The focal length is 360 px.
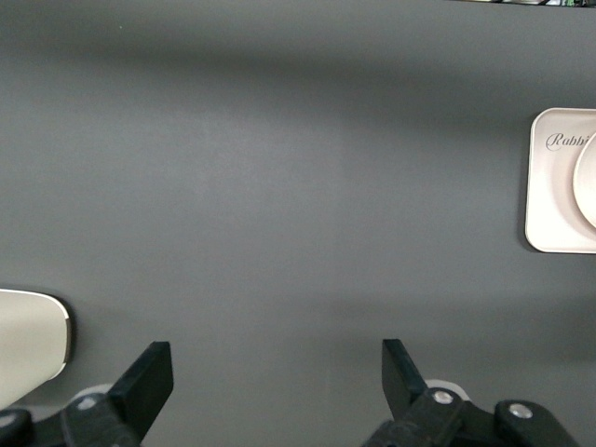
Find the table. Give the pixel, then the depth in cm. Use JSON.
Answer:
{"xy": [277, 368], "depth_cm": 57.3}

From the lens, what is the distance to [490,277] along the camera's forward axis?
569 millimetres

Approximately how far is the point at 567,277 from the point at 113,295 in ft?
2.370

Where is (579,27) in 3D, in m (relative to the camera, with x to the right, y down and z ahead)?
(0.429, -0.308, 0.553)

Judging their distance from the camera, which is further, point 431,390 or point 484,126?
point 484,126

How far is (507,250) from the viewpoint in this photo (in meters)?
0.567

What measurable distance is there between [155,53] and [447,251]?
54.7 centimetres

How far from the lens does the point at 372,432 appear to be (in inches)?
22.77

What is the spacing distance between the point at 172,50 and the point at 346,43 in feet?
0.879

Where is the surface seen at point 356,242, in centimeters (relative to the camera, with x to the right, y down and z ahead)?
(8.6, 2.4, 56.5)

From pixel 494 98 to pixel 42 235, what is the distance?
73.8cm

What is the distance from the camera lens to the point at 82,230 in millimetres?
562

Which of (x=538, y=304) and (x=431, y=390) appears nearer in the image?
(x=431, y=390)

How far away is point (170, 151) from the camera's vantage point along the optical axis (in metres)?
0.557

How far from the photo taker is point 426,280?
0.569m

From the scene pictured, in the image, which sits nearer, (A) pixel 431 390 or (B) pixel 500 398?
(A) pixel 431 390

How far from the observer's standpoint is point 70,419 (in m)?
0.099

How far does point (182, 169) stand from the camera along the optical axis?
0.558 m
